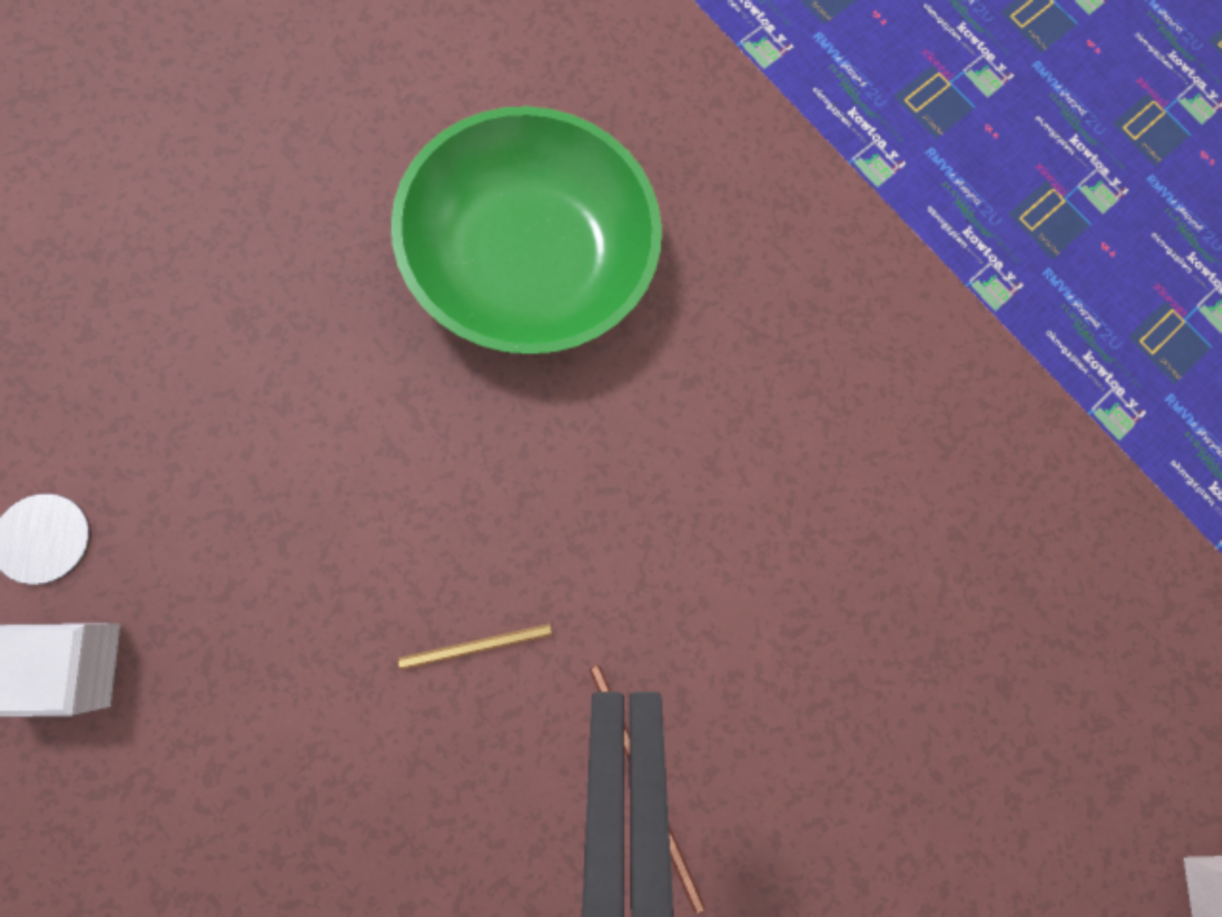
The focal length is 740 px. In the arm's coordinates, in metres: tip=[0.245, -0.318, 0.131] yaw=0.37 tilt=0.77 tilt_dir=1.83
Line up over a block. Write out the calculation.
Block: pixel (56, 669)
Spot straight below the gripper: (596, 677)
Offset right in the image ≈ -0.137 m
Offset up in the image ≈ 0.004 m
Image right, in the arm's axes = (cos(yaw), sin(yaw)) = (cos(0.37), sin(0.37)) = (0.932, 0.362)
Image up, in the arm's axes = (-sin(yaw), cos(yaw)) = (-0.362, 0.932)
Move = offset right × image right + offset up × image up = -0.137 × (0.932, 0.362) + 0.004 × (-0.362, 0.932) = (-0.129, -0.046) m
Goal = tip + move = (0.245, -0.318) + (-0.129, -0.046) = (0.116, -0.364) m
Length of the move = √((-0.129)² + (-0.046)²) = 0.137 m
Already lined up (within 0.02 m)? 0.137 ≥ 0.02, so no
